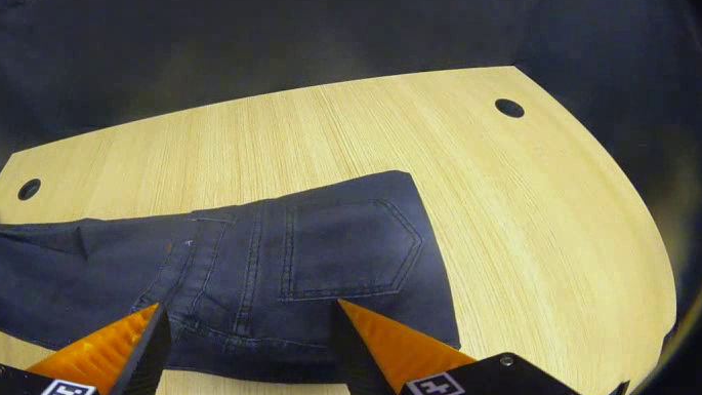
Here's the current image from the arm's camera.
Q: Does the camera see the spot at (128, 154) from a shorter distance than the spot at (82, 366)? Answer yes or no.
A: no
Q: Does the camera see the spot at (382, 165) from a shorter distance than the spot at (462, 230)? Answer yes or no.
A: no
Q: Does the camera see the spot at (73, 226) from a shorter distance than the spot at (496, 185)? Answer yes or no.
A: yes
Q: What's the z-distance of the spot at (463, 308) from the camera? Tell me briefly.
A: Looks like 29.3 cm.
